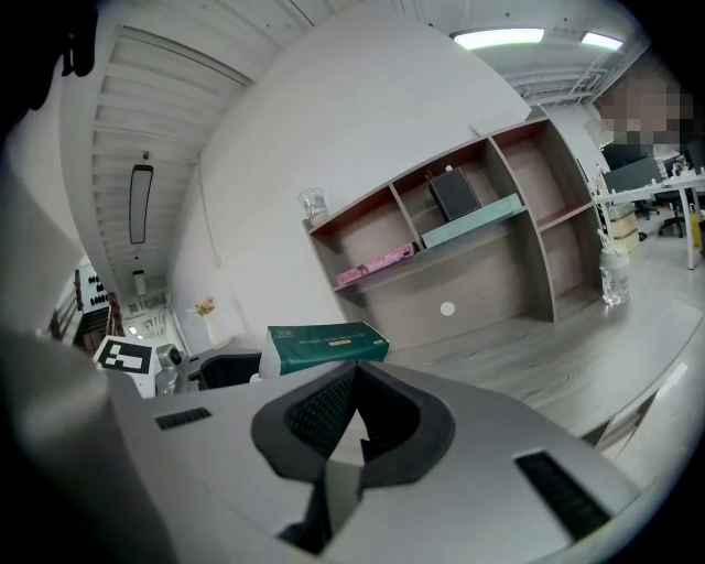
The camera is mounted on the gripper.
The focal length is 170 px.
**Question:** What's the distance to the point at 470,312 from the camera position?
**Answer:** 505 millimeters.

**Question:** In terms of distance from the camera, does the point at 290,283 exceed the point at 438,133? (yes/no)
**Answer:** Yes.

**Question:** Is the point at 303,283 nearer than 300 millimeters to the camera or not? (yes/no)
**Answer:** No.

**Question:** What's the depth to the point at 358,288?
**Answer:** 650 millimeters.

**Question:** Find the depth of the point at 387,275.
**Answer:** 596 millimeters.

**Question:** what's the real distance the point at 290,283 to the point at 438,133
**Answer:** 884 millimeters.

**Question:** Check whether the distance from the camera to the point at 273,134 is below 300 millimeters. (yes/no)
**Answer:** No.

